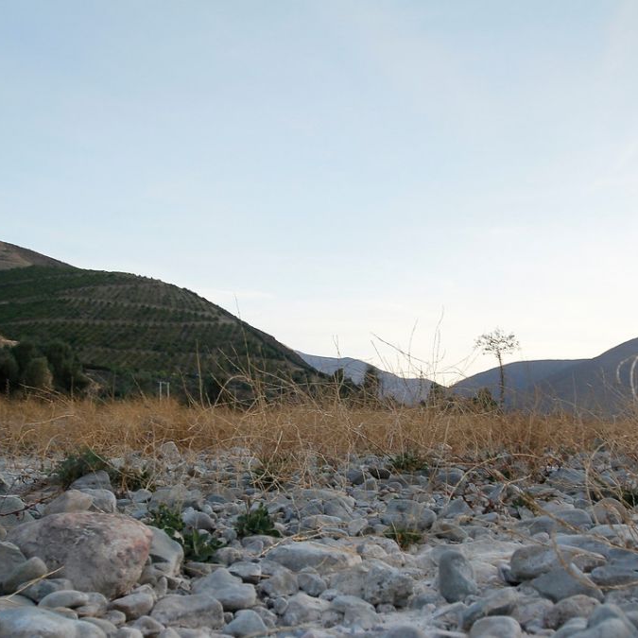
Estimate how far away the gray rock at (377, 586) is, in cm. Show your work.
Edge pixels: (339, 571), (411, 595)
Physical size ≈ 22.6 cm
Size in the image = √((411 − 339)² + (595 − 571)²) = 76 px
Focal length ≈ 770 px
Depth = focal length × physical size ÷ size in the image = 770 × 22.6 ÷ 76 = 229.0 cm
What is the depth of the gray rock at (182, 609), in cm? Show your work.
Edge pixels: (150, 613), (223, 617)
Physical size ≈ 19.8 cm
Size in the image = √((223 − 150)² + (617 − 613)²) = 73 px
Depth = focal length × physical size ÷ size in the image = 770 × 19.8 ÷ 73 = 208.8 cm
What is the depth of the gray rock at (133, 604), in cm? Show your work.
Edge pixels: (112, 609), (152, 589)
Physical size ≈ 11.9 cm
Size in the image = √((152 − 112)² + (609 − 589)²) = 45 px
Depth = focal length × physical size ÷ size in the image = 770 × 11.9 ÷ 45 = 203.6 cm
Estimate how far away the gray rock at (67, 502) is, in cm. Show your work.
Edge pixels: (45, 506), (92, 501)
Physical size ≈ 18.8 cm
Size in the image = √((92 − 45)² + (506 − 501)²) = 47 px
Depth = focal length × physical size ÷ size in the image = 770 × 18.8 ÷ 47 = 308.0 cm
